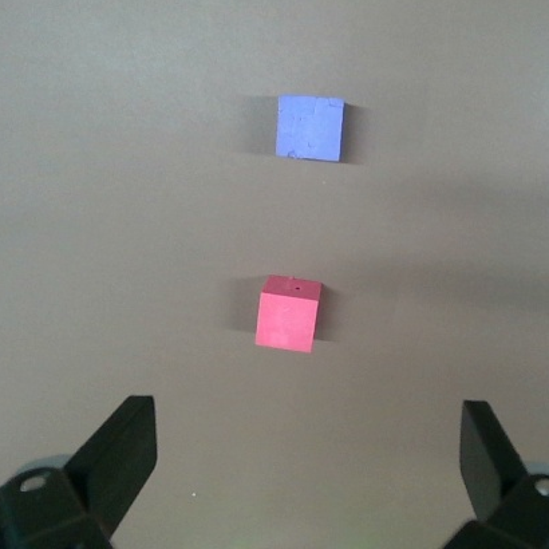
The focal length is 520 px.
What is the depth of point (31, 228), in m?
0.581
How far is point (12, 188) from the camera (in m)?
0.571
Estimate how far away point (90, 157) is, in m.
0.564
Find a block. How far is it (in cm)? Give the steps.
Pixel: (288, 297)
Endpoints: (281, 349), (293, 277)
Size in the image = sqrt((293 - 281)**2 + (349 - 277)**2) = 73 px
True size ~ 8.0 cm
Distance = focal length * true size / size in the image = 520 * 8.0 / 73 = 57.0 cm
